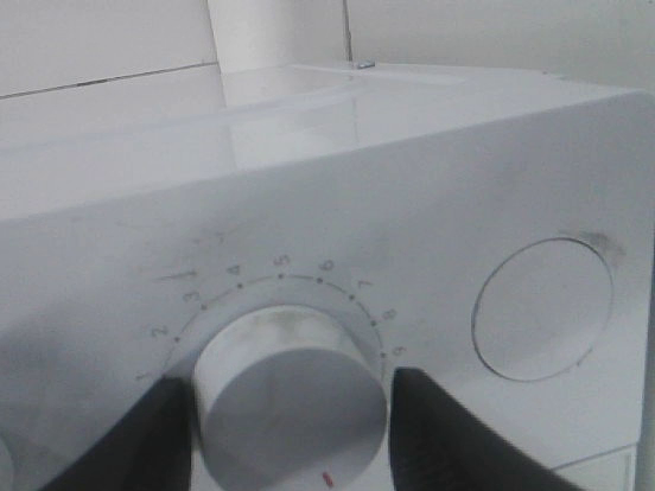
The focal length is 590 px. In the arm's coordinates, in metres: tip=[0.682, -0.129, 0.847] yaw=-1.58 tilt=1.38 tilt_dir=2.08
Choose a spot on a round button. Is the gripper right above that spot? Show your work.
Round button: at (542, 308)
Spot straight below the gripper: (277, 417)
Error right in the picture ≈ -0.011 m, after correcting for the viewing angle (in raw pixels, the point is right of the landing spot)
Error up in the picture ≈ 0.004 m
Picture right, in the arm's axes = (cos(yaw), sin(yaw)) = (cos(-1.58), sin(-1.58)) = (-0.009, -1.000)
Picture up, in the arm's axes = (-sin(yaw), cos(yaw)) = (1.000, -0.009)
Move = error right × picture right + error up × picture up = -0.011 × (-0.009, -1.000) + 0.004 × (1.000, -0.009) = (0.004, 0.011) m
Target = tip + move = (0.682, -0.129) + (0.004, 0.011) = (0.686, -0.118) m
Distance to move = √(0.004² + 0.011²) = 0.012 m
Lined up (within 0.02 m)? 0.012 < 0.02, so yes
